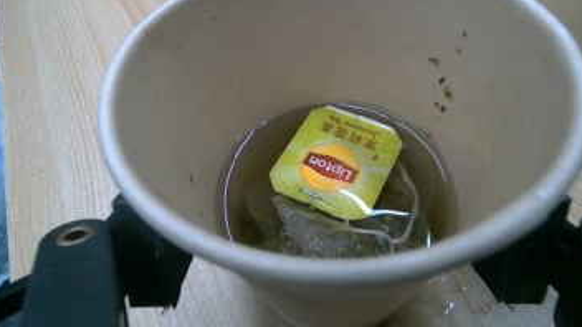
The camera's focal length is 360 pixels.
Width of the yellow Lipton tag please. Measure in cm.
2.2 cm

Give the depth of the yellow Lipton tag relative to the camera. Measure in cm.
7.9 cm

